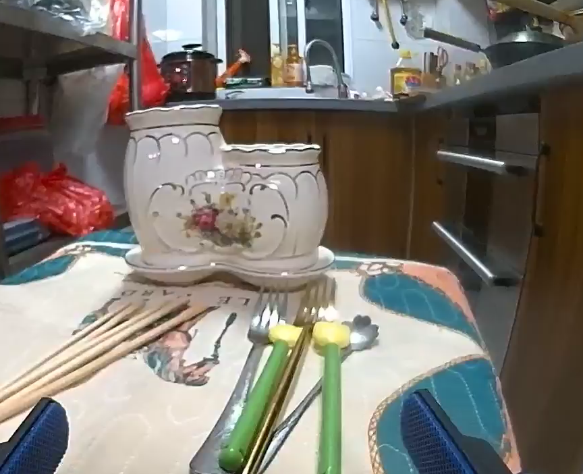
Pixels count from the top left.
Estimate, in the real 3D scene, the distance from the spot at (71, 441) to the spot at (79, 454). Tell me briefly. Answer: Close to 0.01 meters.
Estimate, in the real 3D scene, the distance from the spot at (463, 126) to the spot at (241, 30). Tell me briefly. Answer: Close to 1.70 meters.
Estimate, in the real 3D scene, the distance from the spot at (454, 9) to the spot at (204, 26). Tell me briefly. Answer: Close to 1.32 meters.
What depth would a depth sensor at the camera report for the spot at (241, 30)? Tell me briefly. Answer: Roughly 2.25 meters from the viewpoint.
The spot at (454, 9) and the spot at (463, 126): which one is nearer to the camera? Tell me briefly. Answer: The nearer one is the spot at (463, 126).
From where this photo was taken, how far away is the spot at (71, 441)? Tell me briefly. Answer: Its depth is about 0.15 meters.
